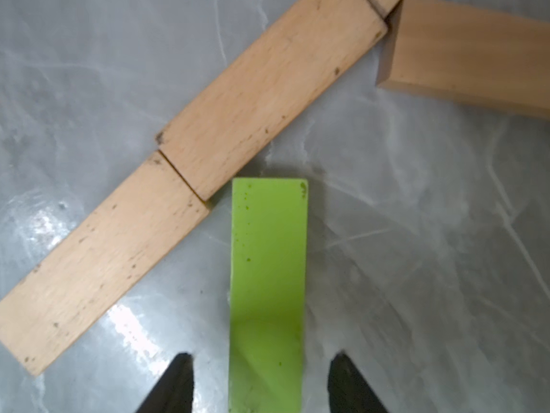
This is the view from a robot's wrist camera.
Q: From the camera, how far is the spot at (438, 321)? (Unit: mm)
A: ~127 mm.
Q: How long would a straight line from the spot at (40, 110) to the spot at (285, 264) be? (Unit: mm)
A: ~97 mm.
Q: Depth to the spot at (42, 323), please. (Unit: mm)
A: ~100 mm.
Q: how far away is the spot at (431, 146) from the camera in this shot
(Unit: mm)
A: ~118 mm.
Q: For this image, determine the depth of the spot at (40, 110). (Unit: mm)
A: ~106 mm.
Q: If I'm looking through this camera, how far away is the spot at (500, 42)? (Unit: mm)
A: ~102 mm.
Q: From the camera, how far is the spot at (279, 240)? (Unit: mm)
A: ~105 mm.
